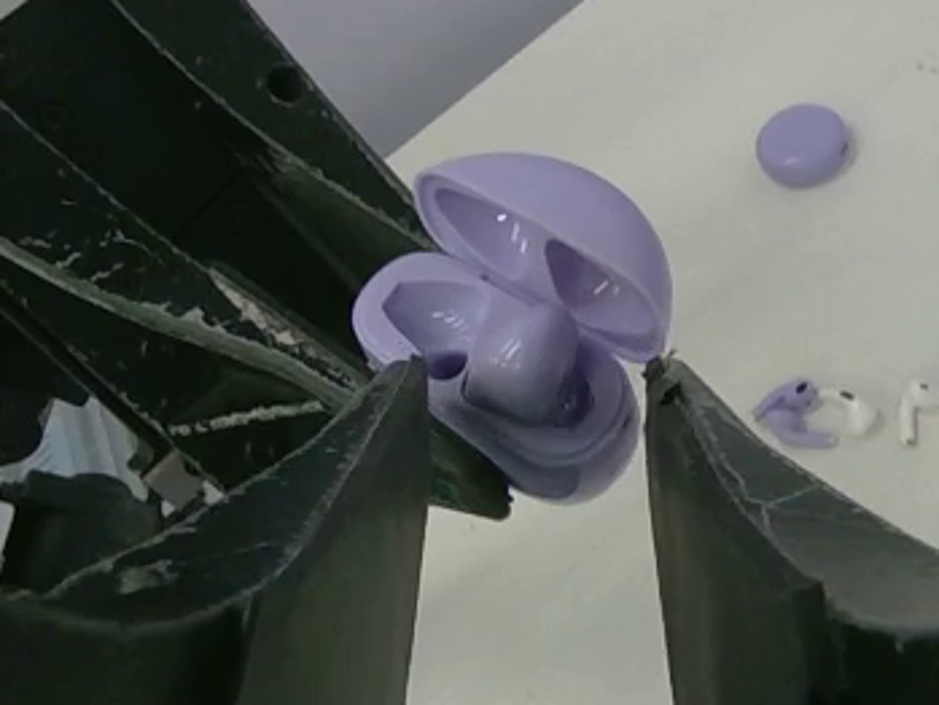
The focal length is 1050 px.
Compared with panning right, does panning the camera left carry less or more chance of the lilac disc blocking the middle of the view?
less

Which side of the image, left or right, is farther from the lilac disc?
left

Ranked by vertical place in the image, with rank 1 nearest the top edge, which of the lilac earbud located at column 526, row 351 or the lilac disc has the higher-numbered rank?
the lilac earbud

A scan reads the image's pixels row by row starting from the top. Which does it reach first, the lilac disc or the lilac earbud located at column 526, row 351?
the lilac disc

